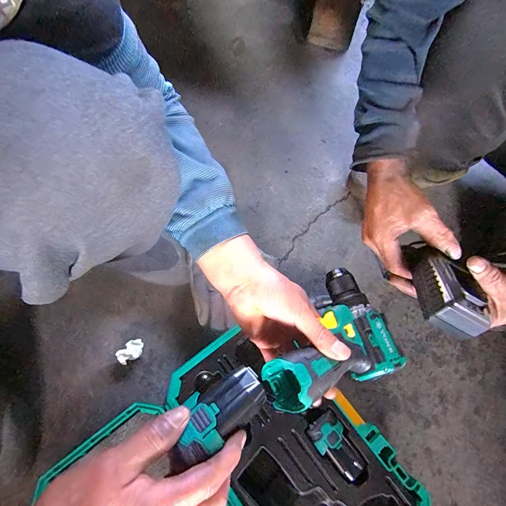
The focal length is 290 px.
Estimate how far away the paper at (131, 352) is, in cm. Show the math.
Edges: (118, 363), (142, 341)
Real size ≈ 5.7 cm
Size in pixels = √((142 − 118)² + (363 − 341)²) = 33 px
Depth = focal length × real size / size in pixels = 290 × 5.7 / 33 = 50.1 cm
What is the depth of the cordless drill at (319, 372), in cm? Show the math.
Edges: (260, 378), (382, 314)
Real size ≈ 16.6 cm
Size in pixels = √((382 − 260)² + (378 − 314)²) = 138 px
Depth = focal length × real size / size in pixels = 290 × 16.6 / 138 = 34.9 cm
